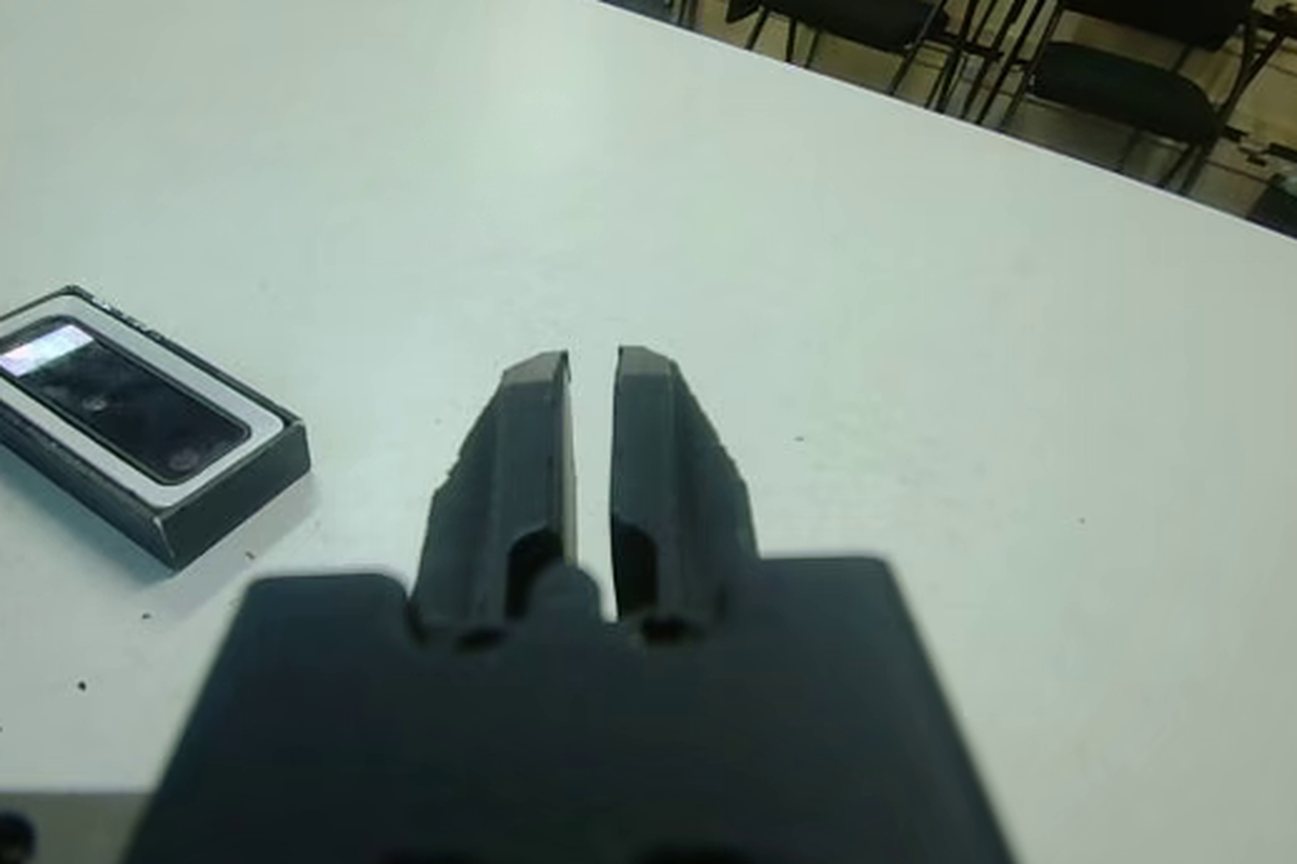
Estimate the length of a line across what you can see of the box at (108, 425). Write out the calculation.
True size ≈ 5.3 cm
Edge pixels: (64, 487), (170, 341)
Apparent size = sqrt((170 - 64)^2 + (487 - 341)^2) = 180 px
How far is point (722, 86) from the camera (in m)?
0.543
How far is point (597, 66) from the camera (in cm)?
54.2
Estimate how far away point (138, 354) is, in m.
0.232
